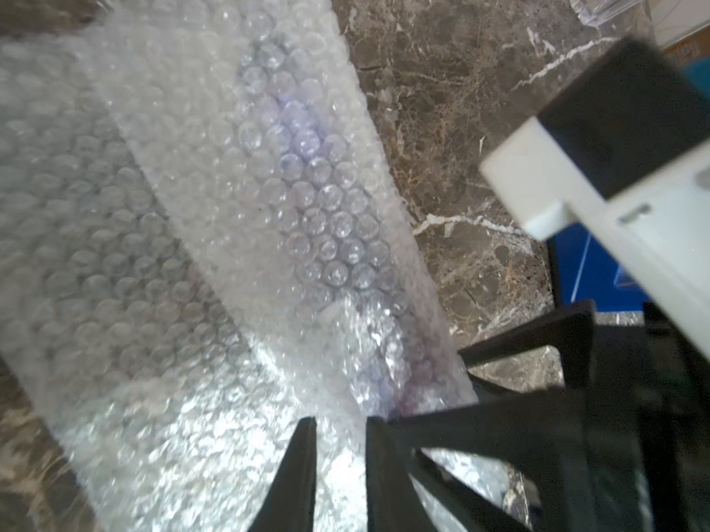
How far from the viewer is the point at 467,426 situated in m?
0.10

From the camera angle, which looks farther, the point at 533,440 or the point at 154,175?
the point at 154,175

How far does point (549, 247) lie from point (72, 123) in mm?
335

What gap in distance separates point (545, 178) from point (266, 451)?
0.16 meters

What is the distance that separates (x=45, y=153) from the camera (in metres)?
0.11

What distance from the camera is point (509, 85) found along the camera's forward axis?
0.27 meters

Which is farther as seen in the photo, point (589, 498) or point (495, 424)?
point (495, 424)

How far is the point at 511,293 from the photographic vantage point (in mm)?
250

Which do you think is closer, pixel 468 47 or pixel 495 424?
pixel 495 424

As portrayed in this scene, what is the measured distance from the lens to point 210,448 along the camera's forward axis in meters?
0.14

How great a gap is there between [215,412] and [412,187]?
17.0 cm

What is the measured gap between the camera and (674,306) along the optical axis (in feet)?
0.26

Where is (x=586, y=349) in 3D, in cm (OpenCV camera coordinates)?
(10.0, 3.4, 13.5)

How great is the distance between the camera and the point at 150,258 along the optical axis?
0.13 meters

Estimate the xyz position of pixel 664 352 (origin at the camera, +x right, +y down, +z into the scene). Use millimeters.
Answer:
(96, 25, 98)

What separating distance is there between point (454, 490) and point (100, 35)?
229mm

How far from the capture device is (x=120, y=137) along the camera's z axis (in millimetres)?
124

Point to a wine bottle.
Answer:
[302,147]
